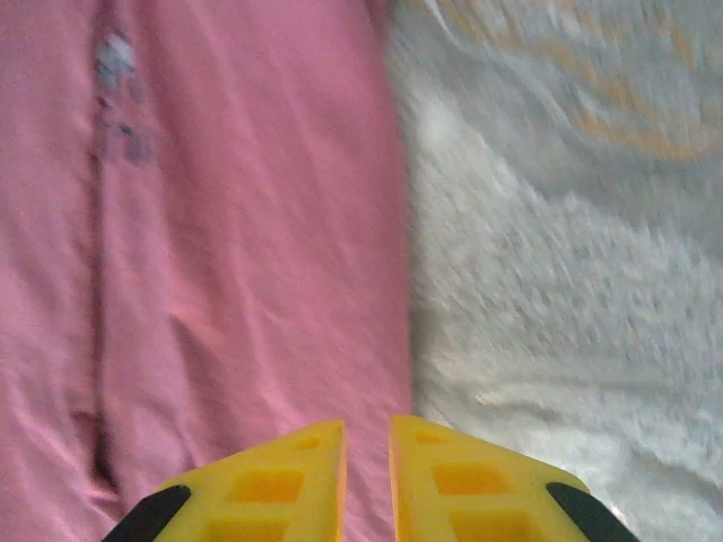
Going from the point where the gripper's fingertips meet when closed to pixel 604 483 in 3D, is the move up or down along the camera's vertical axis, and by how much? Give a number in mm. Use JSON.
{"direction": "down", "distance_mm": 18}

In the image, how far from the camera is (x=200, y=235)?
0.149 m

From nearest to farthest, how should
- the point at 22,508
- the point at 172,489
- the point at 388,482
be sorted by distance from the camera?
the point at 172,489, the point at 388,482, the point at 22,508

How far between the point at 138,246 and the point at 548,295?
13.6 centimetres

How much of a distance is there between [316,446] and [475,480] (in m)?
0.027

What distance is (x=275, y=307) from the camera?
14.0 cm

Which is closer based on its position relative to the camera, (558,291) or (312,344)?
(558,291)

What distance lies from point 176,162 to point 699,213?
5.90 inches

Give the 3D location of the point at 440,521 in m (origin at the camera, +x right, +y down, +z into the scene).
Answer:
(0.010, 0.032, 0.056)

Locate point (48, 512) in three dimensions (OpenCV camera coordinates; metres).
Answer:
(-0.137, 0.105, 0.190)

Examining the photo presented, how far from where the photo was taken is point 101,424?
176 mm

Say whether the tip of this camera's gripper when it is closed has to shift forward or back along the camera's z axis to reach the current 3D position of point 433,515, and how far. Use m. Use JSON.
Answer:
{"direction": "back", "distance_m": 0.036}

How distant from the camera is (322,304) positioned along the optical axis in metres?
0.133

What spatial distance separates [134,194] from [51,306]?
6.7 cm

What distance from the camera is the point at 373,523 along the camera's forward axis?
13.4cm

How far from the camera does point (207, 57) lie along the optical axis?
0.464 ft

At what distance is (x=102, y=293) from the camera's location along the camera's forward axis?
0.171 metres

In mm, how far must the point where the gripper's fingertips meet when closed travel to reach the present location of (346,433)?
43

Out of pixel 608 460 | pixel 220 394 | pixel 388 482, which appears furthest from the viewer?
pixel 220 394

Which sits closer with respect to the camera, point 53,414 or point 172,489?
point 172,489

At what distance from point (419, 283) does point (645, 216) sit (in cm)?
5.6

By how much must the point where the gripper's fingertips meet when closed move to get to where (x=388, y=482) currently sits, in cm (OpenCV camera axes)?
(0.6, 2.7, 3.7)

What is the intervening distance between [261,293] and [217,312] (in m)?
0.019

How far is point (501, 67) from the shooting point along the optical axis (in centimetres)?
11.0

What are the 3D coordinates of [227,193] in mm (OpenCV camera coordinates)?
(-44, -25, 144)

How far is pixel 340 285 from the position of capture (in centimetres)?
13.0

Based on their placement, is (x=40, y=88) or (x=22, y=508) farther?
(x=22, y=508)
